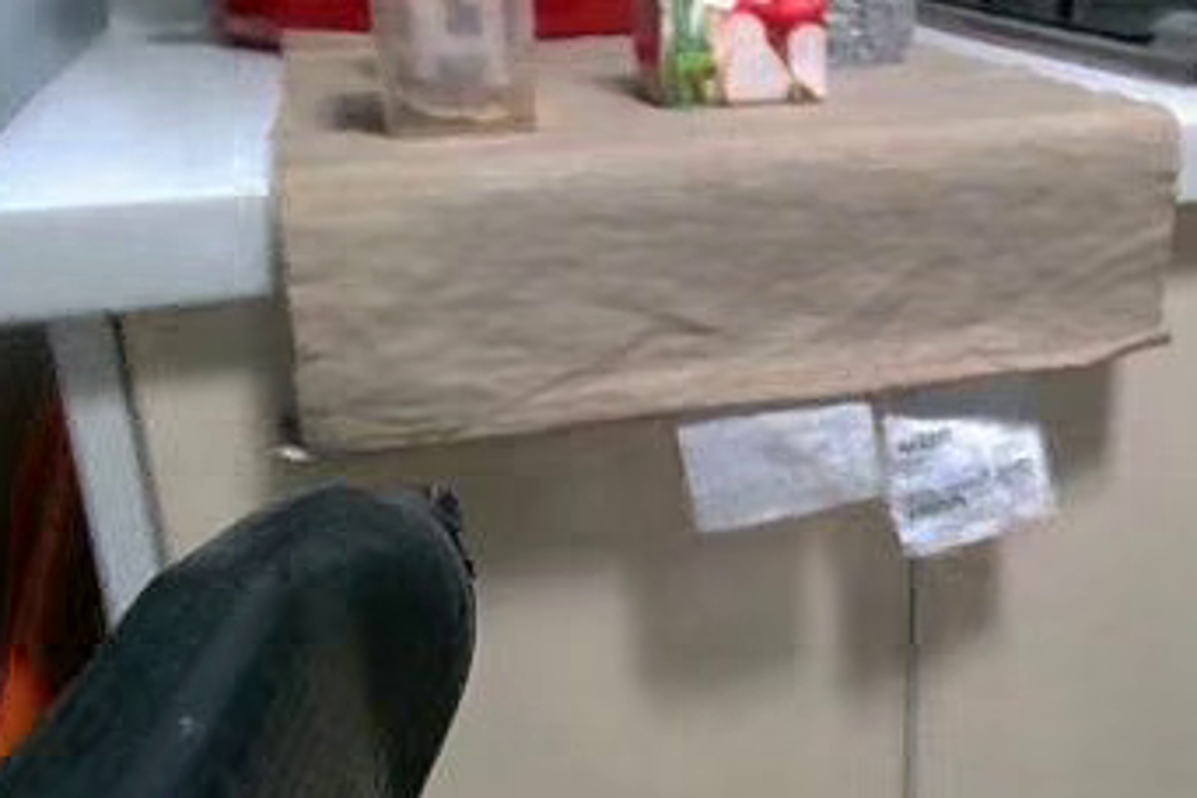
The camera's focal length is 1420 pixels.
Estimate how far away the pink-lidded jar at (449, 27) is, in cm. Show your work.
Physical size ≈ 5.4 cm
Edges: (371, 30), (532, 25)
Size in the image = √((532 - 371)² + (30 - 25)²) = 161 px
Depth = focal length · physical size / size in the image = 1420 · 5.4 / 161 = 47.6 cm
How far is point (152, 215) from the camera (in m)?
0.42
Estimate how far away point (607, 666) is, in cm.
53.8
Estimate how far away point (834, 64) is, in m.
0.65
